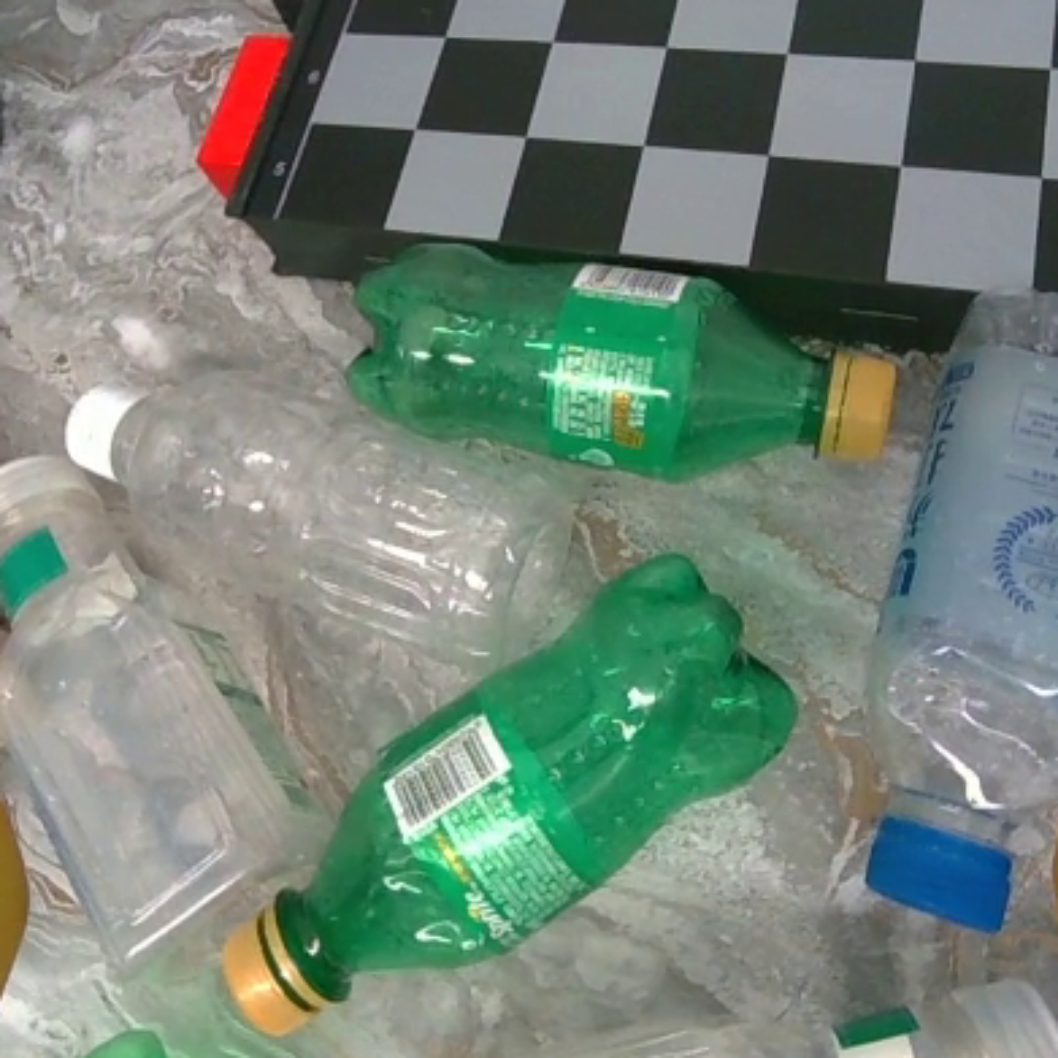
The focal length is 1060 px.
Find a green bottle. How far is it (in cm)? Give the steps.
Position in the image: (529, 788)
Endpoints: (235, 997), (737, 639)
Size in pixels = √((737 - 235)² + (997 - 639)²) = 617 px
Actual size ≈ 15.7 cm
Distance = focal length · actual size / size in pixels = 1060 · 15.7 / 617 = 27.0 cm
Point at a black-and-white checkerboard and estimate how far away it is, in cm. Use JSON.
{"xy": [907, 74], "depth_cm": 33.0}
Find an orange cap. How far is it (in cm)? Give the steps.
Position in the image: (864, 382)
Endpoints: (851, 459), (867, 354)
Size in pixels = √((867 - 851)² + (459 - 354)²) = 106 px
Actual size ≈ 2.9 cm
Distance = focal length · actual size / size in pixels = 1060 · 2.9 / 106 = 29.0 cm
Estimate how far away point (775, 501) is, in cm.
33.0
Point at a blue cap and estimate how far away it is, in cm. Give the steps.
Position in the image: (932, 869)
Endpoints: (928, 911), (954, 834)
Size in pixels = √((954 - 928)² + (911 - 834)²) = 81 px
Actual size ≈ 2.0 cm
Distance = focal length · actual size / size in pixels = 1060 · 2.0 / 81 = 26.2 cm
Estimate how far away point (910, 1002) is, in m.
0.273
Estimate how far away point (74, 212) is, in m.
0.432
